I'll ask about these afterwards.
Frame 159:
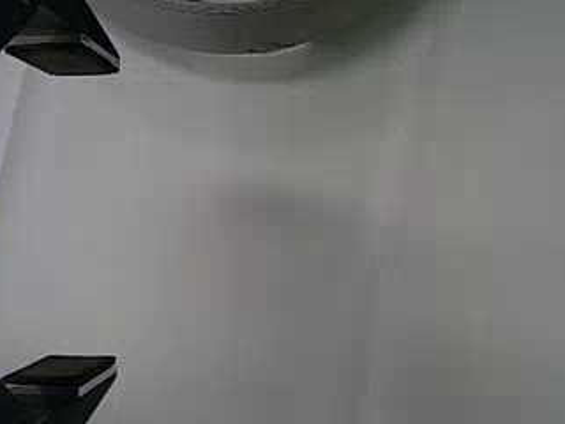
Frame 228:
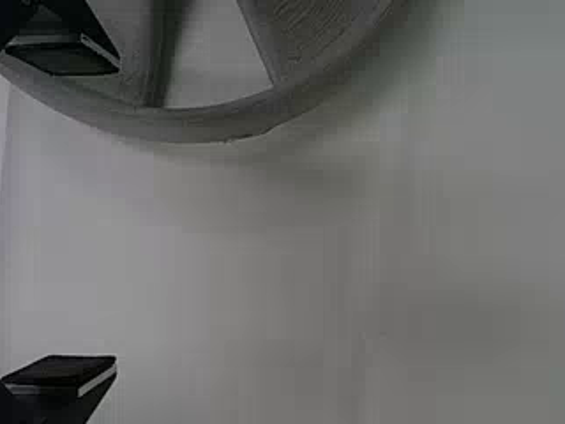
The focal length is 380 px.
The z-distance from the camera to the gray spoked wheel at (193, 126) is 8.0 in.
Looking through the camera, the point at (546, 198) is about 9.2 in away.
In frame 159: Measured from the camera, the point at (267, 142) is 9.6 in away.
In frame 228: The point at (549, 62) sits 9.2 in from the camera.
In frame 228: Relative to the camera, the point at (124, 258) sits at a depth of 10.0 in.
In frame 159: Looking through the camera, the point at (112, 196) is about 9.7 in away.
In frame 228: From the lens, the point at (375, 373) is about 9.6 in away.
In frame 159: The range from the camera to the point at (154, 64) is 10.0 in.
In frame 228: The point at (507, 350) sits 9.4 in from the camera.
